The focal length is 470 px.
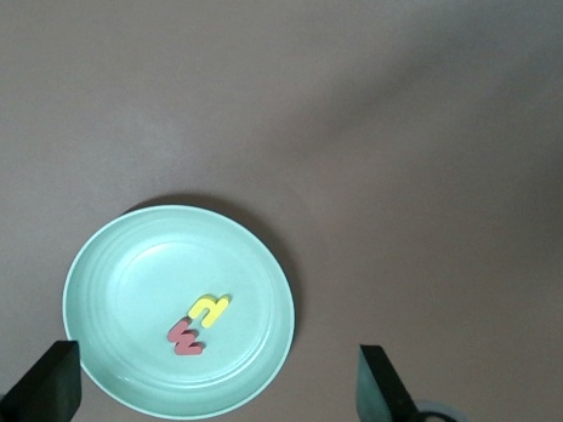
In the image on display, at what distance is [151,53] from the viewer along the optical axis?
371 millimetres

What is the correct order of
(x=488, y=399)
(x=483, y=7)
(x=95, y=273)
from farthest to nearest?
(x=488, y=399), (x=95, y=273), (x=483, y=7)

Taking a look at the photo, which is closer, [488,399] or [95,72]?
[95,72]

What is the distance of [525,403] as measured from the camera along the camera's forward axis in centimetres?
45.6

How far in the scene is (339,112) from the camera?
0.387 meters

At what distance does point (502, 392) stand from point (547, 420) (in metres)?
0.052

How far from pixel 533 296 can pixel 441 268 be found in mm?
86

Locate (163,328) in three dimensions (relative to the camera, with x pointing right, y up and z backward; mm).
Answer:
(-107, -106, -424)

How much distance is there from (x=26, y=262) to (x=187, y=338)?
16.2 cm

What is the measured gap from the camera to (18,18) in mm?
361

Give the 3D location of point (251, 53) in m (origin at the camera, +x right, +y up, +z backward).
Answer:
(-0.024, 0.127, -0.373)

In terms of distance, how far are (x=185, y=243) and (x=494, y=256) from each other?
26.8 centimetres

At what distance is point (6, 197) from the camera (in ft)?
1.301

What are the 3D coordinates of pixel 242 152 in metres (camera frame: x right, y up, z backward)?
(-0.033, 0.050, -0.393)

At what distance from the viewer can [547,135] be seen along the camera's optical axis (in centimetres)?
39.6

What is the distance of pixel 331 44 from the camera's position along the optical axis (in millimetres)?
373

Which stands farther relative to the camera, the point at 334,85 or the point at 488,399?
the point at 488,399

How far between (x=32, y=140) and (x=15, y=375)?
22.9 cm

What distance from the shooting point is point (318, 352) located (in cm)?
43.9

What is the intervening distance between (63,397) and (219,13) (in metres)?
0.313

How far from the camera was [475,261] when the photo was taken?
1.381ft

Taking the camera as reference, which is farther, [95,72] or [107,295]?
[107,295]

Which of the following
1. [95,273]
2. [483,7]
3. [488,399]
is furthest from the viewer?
[488,399]
